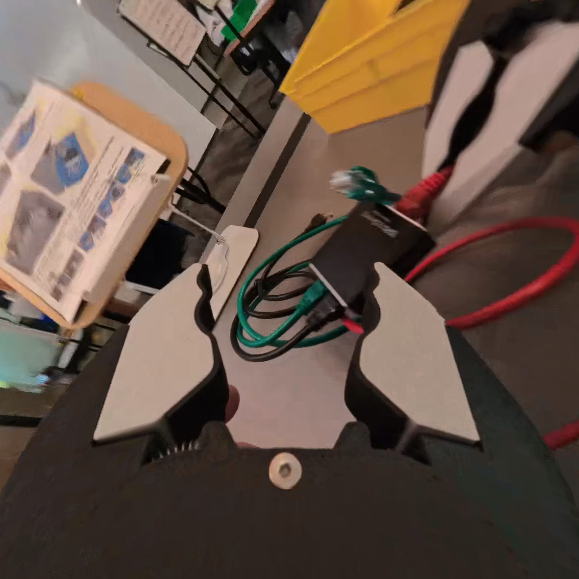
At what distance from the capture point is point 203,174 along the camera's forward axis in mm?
4066

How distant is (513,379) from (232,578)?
191 mm

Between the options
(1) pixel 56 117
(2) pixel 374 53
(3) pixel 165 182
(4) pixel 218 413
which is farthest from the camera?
(1) pixel 56 117

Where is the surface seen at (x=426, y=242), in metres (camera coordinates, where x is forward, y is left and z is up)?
(0.139, -0.071, 0.025)

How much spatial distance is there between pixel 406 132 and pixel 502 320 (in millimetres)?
247

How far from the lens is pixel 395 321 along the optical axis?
0.089 m

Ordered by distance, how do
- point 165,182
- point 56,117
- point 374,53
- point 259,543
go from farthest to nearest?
point 56,117 → point 165,182 → point 374,53 → point 259,543

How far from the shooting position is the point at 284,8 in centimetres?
187.4

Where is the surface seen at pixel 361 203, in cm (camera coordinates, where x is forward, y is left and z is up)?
(15.8, -4.3, 5.2)

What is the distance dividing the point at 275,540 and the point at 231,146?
4.185m

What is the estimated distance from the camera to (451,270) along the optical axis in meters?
0.215

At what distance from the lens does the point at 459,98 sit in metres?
0.142

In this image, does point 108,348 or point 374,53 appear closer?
point 108,348

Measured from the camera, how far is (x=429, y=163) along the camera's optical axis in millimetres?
158

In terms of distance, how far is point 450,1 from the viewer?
20.9 centimetres

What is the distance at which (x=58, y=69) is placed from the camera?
10.528 ft

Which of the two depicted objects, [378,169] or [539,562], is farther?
[378,169]

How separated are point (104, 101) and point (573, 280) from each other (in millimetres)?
579

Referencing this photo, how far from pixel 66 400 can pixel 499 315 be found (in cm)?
22.7

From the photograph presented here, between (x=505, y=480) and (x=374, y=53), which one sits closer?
(x=505, y=480)

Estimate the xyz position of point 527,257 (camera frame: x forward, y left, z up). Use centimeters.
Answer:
(18.3, -16.3, 2.2)

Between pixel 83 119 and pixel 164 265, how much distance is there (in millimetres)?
1591

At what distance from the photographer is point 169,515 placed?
4.4 centimetres
